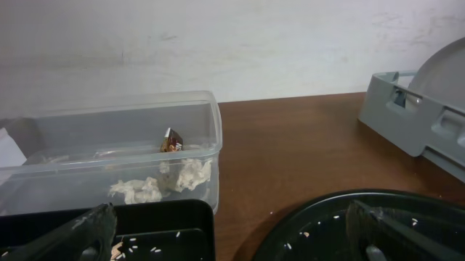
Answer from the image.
remaining TCP advance to the shallow black tray seen at column 150, row 221? Depth-wise, along the approach, the shallow black tray seen at column 150, row 221 lies in front of the fingers by 13.3 centimeters.
I'm trying to aim at the shallow black tray seen at column 150, row 221 — tell me the sideways and up/down shift. The horizontal and vertical correction to target the shallow black tray seen at column 150, row 221 is 9.7 centimeters left and 14.8 centimeters down.
